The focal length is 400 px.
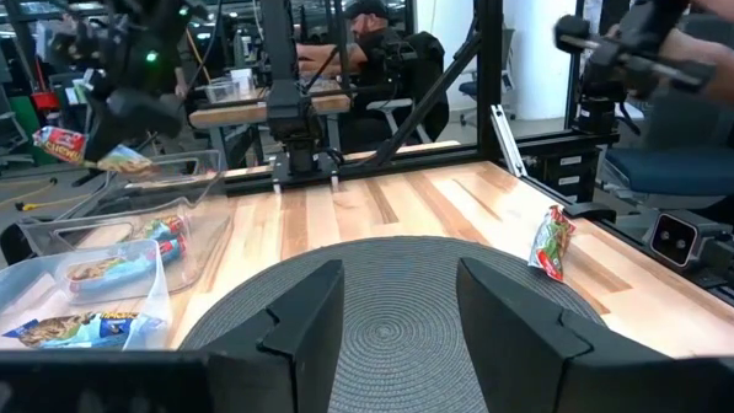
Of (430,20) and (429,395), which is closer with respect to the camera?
(429,395)

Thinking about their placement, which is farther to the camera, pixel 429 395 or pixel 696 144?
pixel 696 144

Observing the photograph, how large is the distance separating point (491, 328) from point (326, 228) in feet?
1.615

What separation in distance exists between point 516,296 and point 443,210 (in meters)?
0.515

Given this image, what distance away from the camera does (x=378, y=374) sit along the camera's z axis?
0.305 metres

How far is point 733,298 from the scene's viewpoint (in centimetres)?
35.1

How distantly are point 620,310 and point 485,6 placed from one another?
0.572m

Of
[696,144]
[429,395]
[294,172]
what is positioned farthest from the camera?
[696,144]

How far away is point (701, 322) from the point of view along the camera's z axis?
13.02 inches

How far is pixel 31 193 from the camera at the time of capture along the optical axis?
10.828 feet

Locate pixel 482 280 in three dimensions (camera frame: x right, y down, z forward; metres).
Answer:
(0.026, 0.017, 0.089)

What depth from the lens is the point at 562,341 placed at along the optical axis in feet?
0.205

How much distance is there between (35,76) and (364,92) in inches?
128.94

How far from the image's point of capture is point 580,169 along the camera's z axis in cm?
82.2

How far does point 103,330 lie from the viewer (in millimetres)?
347

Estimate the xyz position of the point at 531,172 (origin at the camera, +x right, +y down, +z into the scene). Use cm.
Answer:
(33.8, -6.9, 81.5)

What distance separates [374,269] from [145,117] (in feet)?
0.961

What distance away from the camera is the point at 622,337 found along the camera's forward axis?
64 millimetres

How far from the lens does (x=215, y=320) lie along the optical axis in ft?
1.265

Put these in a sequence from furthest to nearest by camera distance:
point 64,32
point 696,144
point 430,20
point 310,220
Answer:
point 430,20 > point 696,144 > point 310,220 > point 64,32

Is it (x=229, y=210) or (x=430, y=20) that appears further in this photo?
(x=430, y=20)

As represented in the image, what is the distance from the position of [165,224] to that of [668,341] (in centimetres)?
47.3

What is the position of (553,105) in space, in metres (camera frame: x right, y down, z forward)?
(1.672, -0.908, 3.551)
